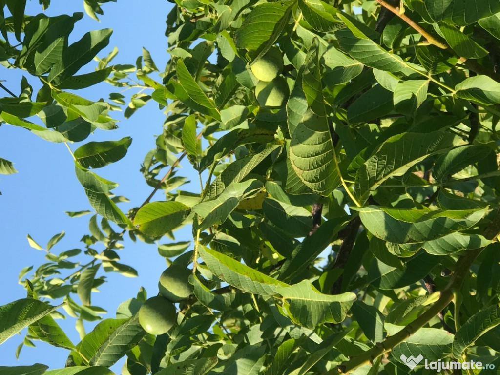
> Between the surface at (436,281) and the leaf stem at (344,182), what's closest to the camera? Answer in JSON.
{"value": "leaf stem at (344,182)"}
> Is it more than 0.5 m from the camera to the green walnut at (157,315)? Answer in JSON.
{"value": true}
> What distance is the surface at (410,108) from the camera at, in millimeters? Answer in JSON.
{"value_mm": 821}
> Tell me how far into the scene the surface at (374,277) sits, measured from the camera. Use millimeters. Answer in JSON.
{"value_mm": 902}
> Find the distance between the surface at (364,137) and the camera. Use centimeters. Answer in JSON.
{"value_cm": 89.0}
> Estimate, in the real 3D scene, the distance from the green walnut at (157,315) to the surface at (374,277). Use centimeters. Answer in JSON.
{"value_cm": 27.8}
